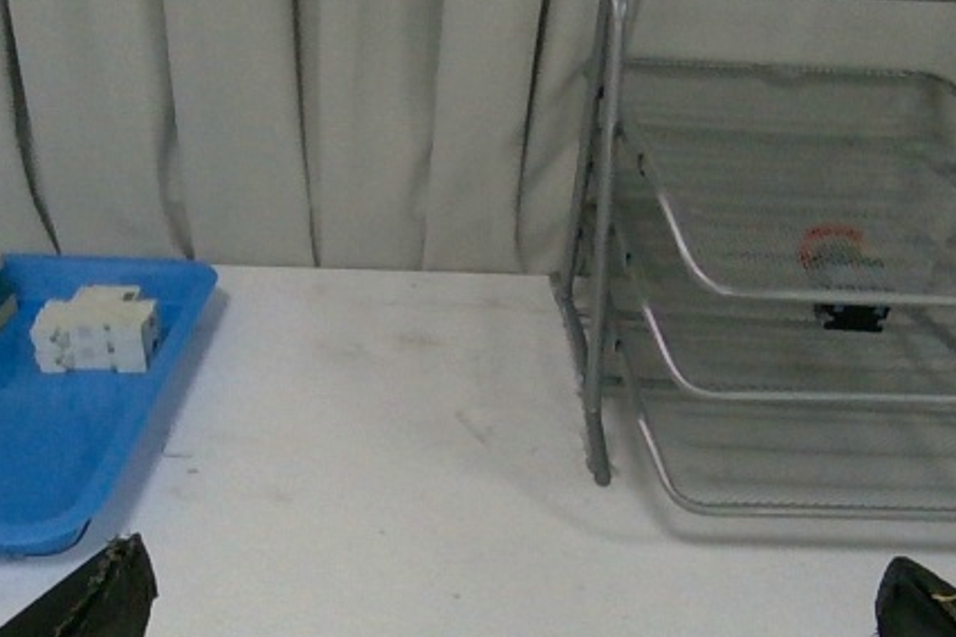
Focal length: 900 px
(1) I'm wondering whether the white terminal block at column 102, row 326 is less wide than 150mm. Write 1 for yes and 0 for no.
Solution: 1
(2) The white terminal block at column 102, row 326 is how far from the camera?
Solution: The white terminal block at column 102, row 326 sits about 61.9cm away.
